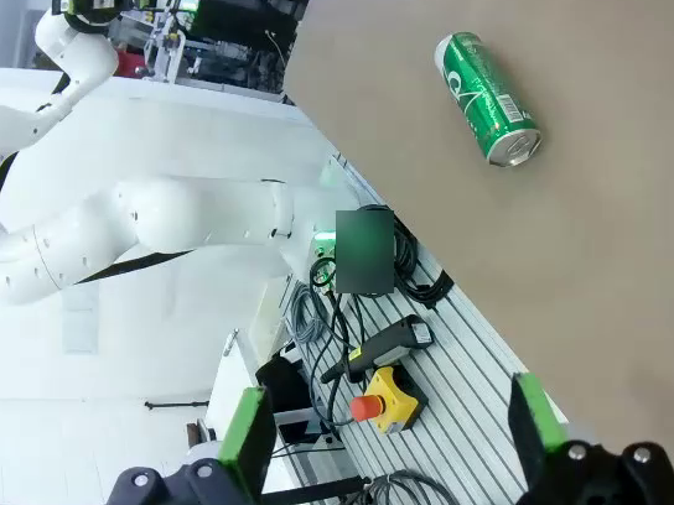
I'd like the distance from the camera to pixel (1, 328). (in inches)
51.7 in.

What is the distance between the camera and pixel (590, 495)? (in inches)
3.3 in.

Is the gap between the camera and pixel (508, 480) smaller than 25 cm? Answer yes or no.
No.

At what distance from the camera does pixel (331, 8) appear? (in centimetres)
51.5 cm.

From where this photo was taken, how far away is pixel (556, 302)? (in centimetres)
33.0 cm.

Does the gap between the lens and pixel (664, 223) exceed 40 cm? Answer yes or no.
No.

